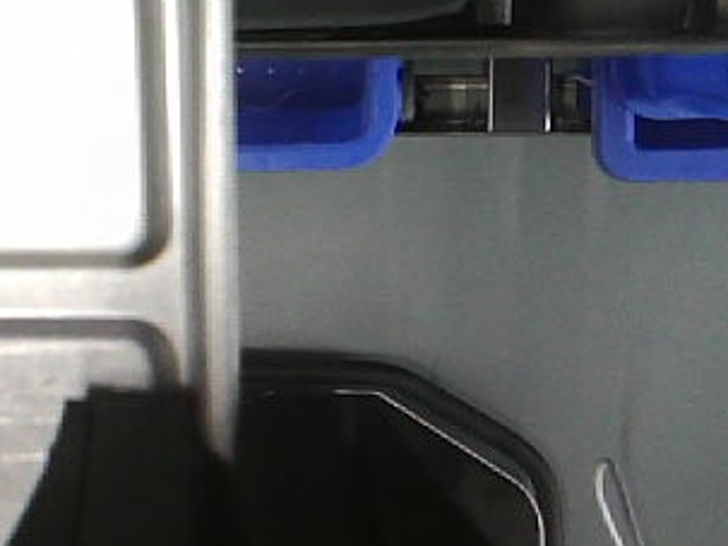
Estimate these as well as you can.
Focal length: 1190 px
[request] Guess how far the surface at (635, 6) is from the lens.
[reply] About 27.6 cm.
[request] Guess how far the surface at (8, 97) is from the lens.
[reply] About 13.0 cm.
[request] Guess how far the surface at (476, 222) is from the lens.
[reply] About 95.2 cm.
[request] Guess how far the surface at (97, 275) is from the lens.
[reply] About 13.5 cm.
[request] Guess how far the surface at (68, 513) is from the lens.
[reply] About 9.5 cm.
